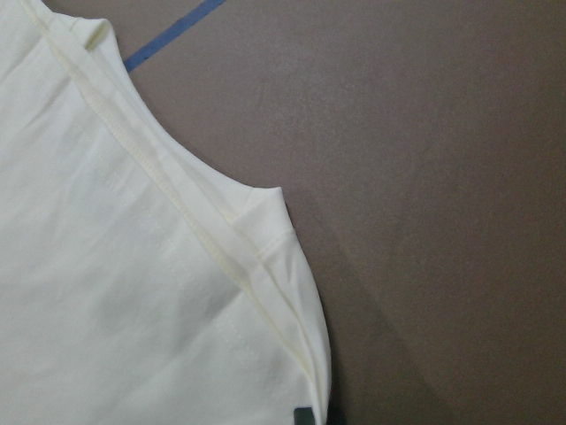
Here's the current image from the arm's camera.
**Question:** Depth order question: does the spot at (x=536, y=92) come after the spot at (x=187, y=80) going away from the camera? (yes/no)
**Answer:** no

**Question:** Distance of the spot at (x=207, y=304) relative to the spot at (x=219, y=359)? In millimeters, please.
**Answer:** 24

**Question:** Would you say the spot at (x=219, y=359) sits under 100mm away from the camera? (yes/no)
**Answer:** no

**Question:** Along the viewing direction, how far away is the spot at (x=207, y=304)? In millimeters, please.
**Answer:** 182

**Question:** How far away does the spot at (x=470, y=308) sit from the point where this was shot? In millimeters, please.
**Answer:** 161

